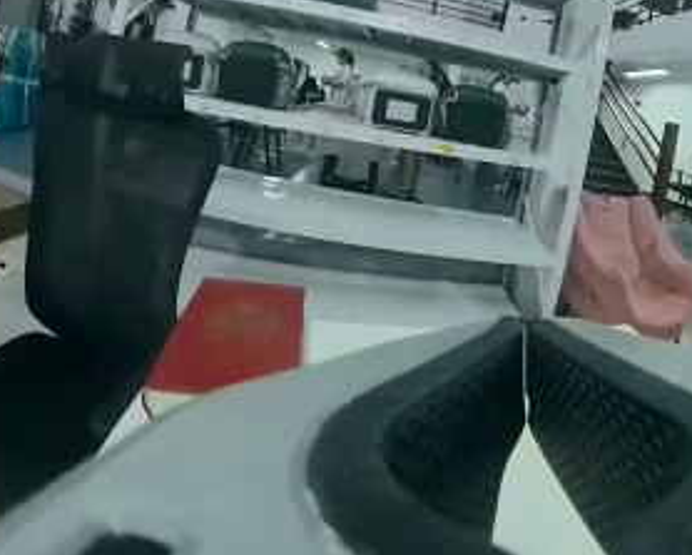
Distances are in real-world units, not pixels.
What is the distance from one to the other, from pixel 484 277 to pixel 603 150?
3.80m

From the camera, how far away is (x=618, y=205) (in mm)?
1748

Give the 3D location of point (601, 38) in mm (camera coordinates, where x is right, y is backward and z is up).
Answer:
(1004, -1089, 963)

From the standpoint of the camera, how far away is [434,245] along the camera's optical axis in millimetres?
1590

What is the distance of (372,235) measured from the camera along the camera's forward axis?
1616 mm

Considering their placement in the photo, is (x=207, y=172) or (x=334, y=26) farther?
(x=334, y=26)

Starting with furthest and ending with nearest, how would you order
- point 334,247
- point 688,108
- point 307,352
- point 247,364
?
point 688,108, point 334,247, point 307,352, point 247,364

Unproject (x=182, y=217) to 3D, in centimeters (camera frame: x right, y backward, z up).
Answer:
(-35.2, -86.8, 10.9)

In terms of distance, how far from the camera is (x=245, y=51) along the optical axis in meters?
1.45

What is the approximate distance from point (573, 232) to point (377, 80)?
3.930 ft

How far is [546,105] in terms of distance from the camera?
1.66 meters

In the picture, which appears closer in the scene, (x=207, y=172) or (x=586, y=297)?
(x=207, y=172)

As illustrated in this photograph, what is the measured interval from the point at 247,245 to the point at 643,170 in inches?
195.55

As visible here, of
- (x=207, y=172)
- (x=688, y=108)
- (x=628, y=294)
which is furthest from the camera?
(x=688, y=108)

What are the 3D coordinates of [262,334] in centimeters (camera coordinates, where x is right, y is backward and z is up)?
(-11.2, -57.1, -7.8)

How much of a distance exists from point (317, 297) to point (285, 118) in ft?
3.20

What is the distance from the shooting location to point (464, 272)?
88.94 inches

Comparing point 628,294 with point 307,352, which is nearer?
point 307,352

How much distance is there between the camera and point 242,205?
1.70 m

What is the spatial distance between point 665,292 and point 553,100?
47.11 inches

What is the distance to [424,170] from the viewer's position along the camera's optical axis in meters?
3.47

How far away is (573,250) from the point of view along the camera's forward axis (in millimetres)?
1652

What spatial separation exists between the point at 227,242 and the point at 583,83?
7.111 ft
